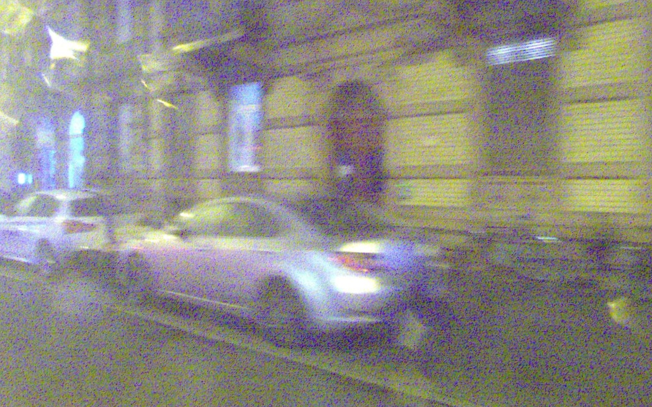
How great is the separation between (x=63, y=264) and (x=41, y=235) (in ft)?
2.23

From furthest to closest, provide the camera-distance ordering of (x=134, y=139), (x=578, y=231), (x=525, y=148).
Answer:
(x=134, y=139)
(x=525, y=148)
(x=578, y=231)

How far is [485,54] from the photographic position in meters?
9.14

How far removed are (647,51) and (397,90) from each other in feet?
13.0

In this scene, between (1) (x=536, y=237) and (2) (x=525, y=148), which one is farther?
(2) (x=525, y=148)

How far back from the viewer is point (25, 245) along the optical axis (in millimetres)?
9752

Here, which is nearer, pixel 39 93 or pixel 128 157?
pixel 128 157

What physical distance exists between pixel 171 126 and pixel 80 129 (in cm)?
618

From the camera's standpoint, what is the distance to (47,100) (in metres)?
18.7

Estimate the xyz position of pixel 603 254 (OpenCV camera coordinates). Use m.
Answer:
(3.82, 0.67, 7.88)

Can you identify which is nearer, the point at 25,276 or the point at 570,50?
the point at 570,50

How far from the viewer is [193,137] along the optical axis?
558 inches

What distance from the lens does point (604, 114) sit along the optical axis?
790 centimetres

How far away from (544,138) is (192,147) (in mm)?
8708

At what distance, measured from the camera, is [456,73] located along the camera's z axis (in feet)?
30.7

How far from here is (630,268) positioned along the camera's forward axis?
302 inches

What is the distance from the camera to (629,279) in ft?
25.2

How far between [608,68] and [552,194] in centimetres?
189

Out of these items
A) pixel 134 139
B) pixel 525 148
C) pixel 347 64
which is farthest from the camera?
pixel 134 139

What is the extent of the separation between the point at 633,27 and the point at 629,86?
78 centimetres

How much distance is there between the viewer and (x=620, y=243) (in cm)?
769

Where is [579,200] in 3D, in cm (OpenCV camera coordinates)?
(364, -4, 818)

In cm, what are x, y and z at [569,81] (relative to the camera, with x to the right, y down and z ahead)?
(351, -171, 813)
